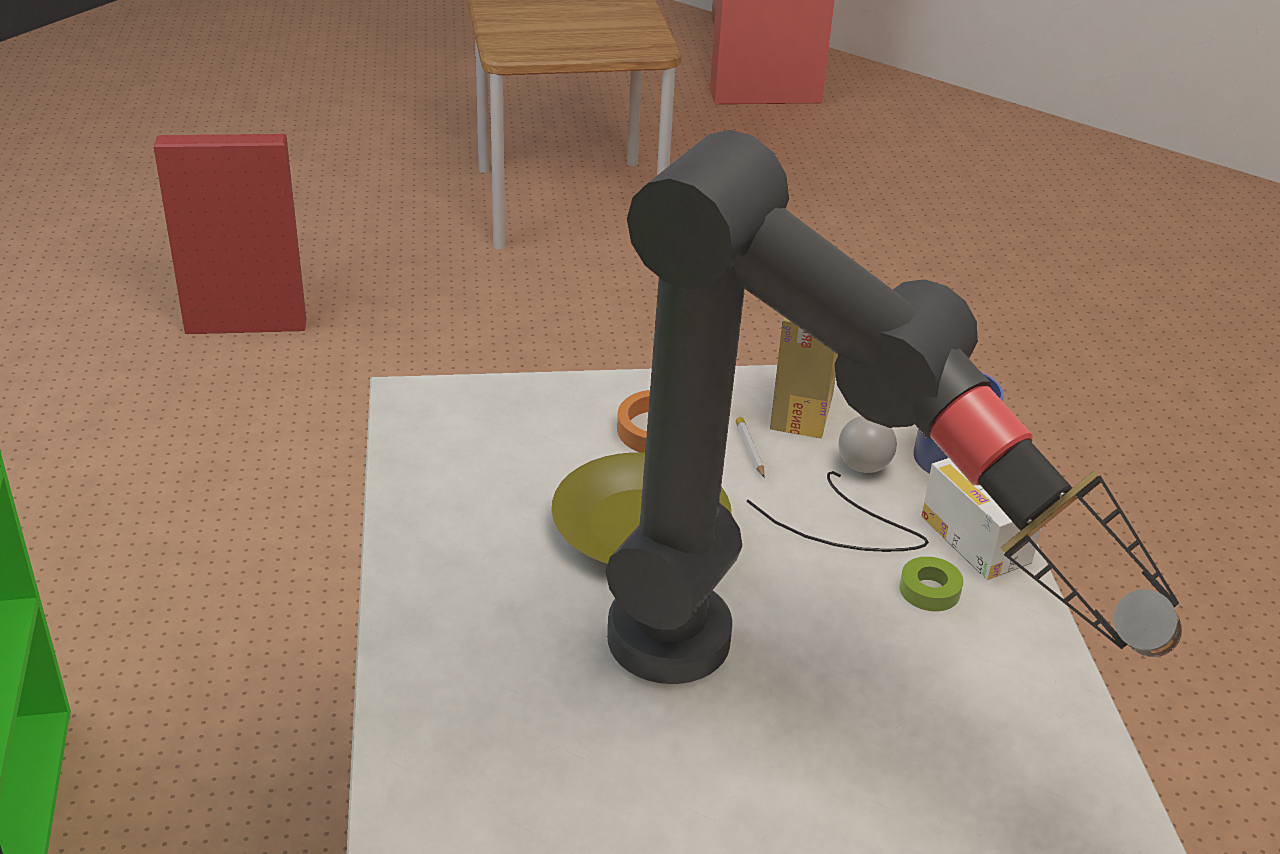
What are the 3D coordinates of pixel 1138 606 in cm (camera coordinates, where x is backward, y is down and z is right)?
(-116.2, 13.8, 38.3)

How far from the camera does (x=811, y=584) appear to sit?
5.246 ft

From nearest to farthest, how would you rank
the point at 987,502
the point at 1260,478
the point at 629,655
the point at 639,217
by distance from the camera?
1. the point at 639,217
2. the point at 629,655
3. the point at 987,502
4. the point at 1260,478

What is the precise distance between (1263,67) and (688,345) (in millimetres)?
3110

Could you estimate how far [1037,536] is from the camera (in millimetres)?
1614

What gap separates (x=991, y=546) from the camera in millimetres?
1591

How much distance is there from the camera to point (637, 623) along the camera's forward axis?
1.487 m

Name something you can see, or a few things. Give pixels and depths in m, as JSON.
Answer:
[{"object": "pencil", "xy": [750, 445], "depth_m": 1.771}]

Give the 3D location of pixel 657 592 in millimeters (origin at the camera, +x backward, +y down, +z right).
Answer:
(-1416, 155, 16)

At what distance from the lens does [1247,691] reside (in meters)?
2.486

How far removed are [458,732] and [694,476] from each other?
0.333 meters

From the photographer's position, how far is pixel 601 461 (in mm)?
1714

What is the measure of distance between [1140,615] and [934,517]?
1.693 feet

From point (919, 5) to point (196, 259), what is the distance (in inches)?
88.95

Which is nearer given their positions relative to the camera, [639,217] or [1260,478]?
[639,217]

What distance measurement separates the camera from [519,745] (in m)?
1.407

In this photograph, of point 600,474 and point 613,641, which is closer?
point 613,641

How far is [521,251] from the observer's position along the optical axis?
3.511 m
